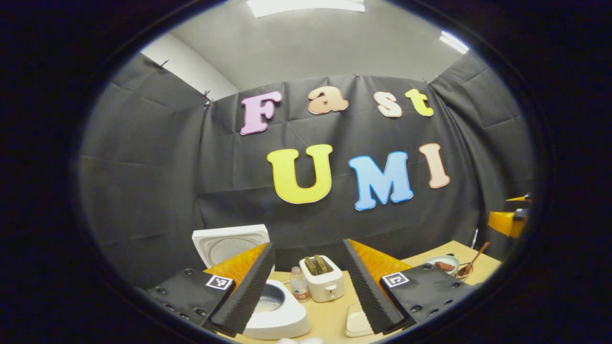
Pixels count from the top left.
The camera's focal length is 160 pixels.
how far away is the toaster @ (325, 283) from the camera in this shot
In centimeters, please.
41.1
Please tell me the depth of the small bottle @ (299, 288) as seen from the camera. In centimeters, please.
42.4
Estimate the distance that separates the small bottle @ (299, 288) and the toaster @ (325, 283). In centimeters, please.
10.8
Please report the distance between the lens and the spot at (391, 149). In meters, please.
0.790
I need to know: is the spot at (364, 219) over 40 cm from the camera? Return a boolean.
true
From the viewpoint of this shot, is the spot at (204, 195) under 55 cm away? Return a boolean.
false
